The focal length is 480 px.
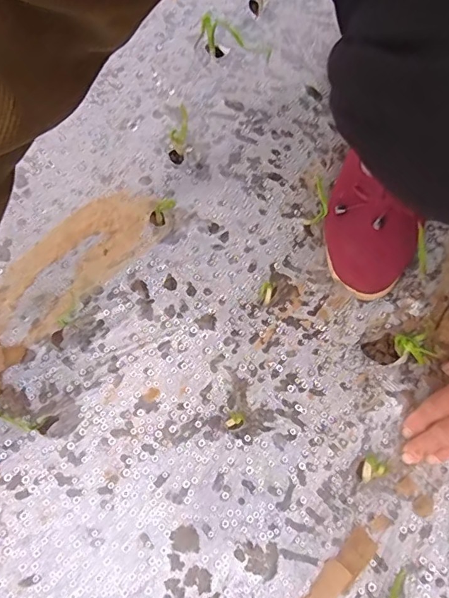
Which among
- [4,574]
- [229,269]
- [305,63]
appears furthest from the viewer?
[305,63]

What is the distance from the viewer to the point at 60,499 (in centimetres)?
37.3

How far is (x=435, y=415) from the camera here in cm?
38.0

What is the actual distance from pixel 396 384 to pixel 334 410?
2.29 inches

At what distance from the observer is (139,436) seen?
0.392 m

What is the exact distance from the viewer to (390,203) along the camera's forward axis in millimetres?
441

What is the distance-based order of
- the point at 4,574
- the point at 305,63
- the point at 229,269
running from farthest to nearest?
the point at 305,63 > the point at 229,269 > the point at 4,574

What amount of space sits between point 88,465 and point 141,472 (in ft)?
0.138

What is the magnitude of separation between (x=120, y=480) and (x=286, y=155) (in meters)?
0.339

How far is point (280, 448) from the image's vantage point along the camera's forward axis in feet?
1.285

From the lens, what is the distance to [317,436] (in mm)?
396

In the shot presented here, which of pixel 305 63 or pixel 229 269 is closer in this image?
pixel 229 269

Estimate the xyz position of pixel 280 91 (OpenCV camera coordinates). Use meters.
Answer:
(0.058, -0.214, 0.496)

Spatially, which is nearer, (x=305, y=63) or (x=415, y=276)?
(x=415, y=276)

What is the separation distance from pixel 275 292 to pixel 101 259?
163 mm

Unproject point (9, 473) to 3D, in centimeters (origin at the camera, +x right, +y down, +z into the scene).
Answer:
(-16.6, 13.5, 37.8)

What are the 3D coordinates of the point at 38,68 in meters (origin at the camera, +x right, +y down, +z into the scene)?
(-0.104, -0.129, 0.274)

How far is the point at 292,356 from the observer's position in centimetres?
42.7

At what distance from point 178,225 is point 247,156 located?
0.101m

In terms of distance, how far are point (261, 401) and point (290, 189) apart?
213mm

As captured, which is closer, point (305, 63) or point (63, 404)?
point (63, 404)

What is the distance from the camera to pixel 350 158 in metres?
0.475

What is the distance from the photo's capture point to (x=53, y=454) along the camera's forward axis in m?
0.384
